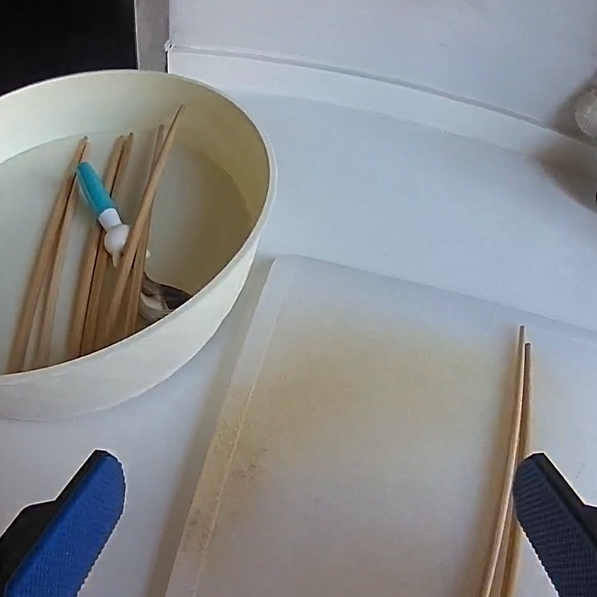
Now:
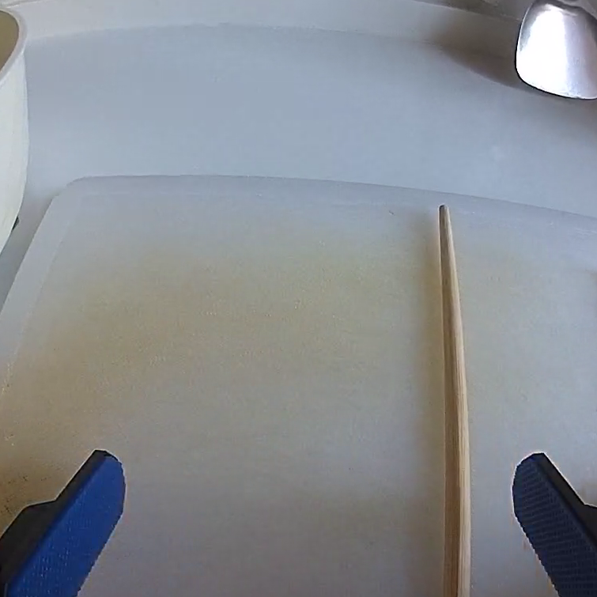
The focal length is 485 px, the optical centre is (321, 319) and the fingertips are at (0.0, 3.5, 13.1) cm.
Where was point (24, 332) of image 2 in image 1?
[262, 363]
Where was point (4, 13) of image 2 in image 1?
[225, 96]
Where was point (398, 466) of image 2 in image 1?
[465, 509]
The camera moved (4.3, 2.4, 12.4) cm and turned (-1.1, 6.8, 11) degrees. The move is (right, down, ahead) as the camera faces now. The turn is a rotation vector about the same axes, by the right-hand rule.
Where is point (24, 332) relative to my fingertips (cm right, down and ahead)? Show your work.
Same point in image 1: (262, 363)
Lens distortion: too large to triangulate
Depth by eye ≈ 14.9 cm
Right of the camera ≈ -10.6 cm
Down from the camera ≈ 0.4 cm
Offset = (right, down, depth) - fingertips = (-10.6, 0.4, 14.9) - (0.0, 3.5, 13.1) = (-10.6, -3.1, 1.8) cm
Would closing now pinch that exact spot? no
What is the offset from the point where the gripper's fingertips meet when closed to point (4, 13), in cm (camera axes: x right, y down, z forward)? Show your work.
Same point in image 1: (225, 96)
Lens distortion: too large to triangulate
Depth by eye ≈ 17.3 cm
Right of the camera ≈ -16.4 cm
Down from the camera ≈ -15.9 cm
Offset = (right, down, depth) - fingertips = (-16.4, -15.9, 17.3) - (0.0, 3.5, 13.1) = (-16.4, -19.4, 4.2) cm
Would closing now pinch that exact spot? no
